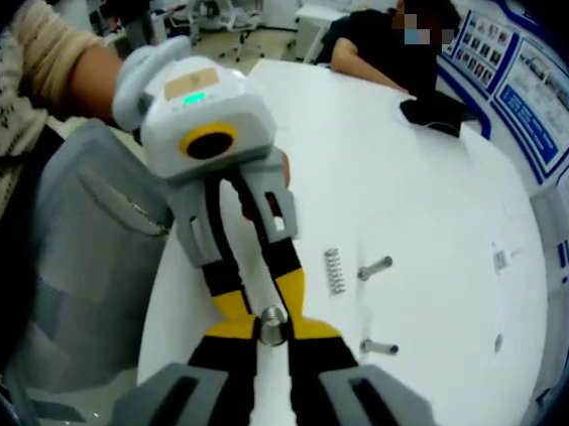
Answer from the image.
which nearer the spot at x=285, y=35 or the spot at x=370, y=349: the spot at x=370, y=349
the spot at x=370, y=349 to the spot at x=363, y=142 dist: 0.324 m
the spot at x=201, y=53 observed depth: 2.162 m
true distance the spot at x=201, y=53 to the spot at x=285, y=35: 1.628 m
farther target (the spot at x=337, y=178, the spot at x=372, y=88): the spot at x=372, y=88
